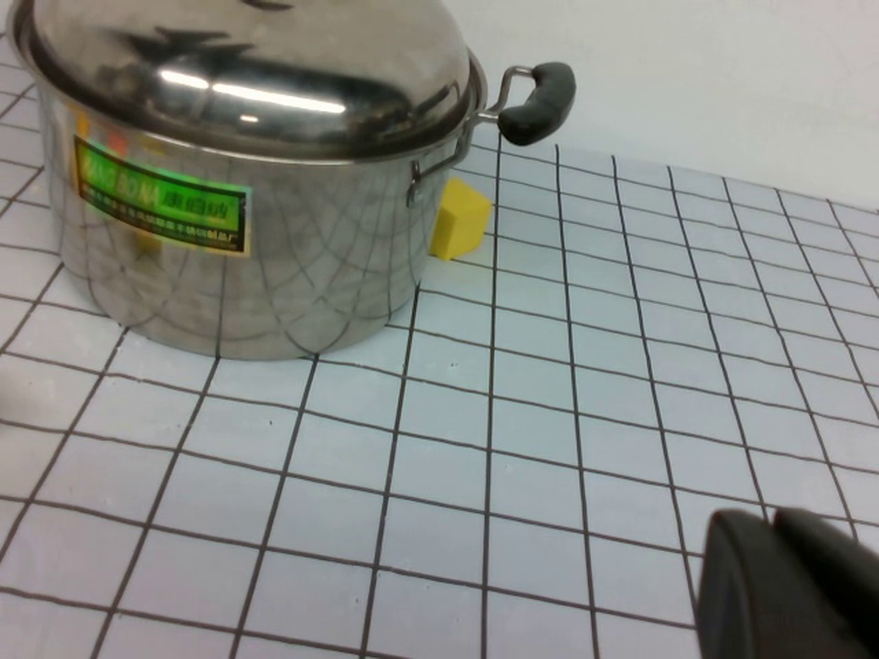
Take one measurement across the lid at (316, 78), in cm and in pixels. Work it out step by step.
Actual span ≈ 20.2 cm
Endpoints: (51, 78), (469, 78)
Span in pixels = 469 − 51 = 418 px
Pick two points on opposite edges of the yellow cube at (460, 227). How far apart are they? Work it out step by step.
Actual span ≈ 5.0 cm
Endpoints: (453, 257), (471, 186)
Span in pixels = √((471 − 453)² + (257 − 186)²) = 73 px
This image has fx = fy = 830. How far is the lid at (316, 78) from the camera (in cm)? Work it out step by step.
Distance from the camera = focal length × actual span ÷ span in pixels = 830 × 20.2 ÷ 418 = 40.1 cm
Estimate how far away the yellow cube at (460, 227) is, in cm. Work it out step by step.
Distance from the camera = focal length × actual span ÷ span in pixels = 830 × 5.0 ÷ 73 = 56.8 cm
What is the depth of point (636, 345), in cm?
55.7
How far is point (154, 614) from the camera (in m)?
0.34
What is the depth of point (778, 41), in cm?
70.1
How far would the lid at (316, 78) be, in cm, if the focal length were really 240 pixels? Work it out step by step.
Distance from the camera = focal length × actual span ÷ span in pixels = 240 × 20.2 ÷ 418 = 11.6 cm
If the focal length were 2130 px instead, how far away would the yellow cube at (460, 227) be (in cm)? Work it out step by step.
Distance from the camera = focal length × actual span ÷ span in pixels = 2130 × 5.0 ÷ 73 = 145.9 cm
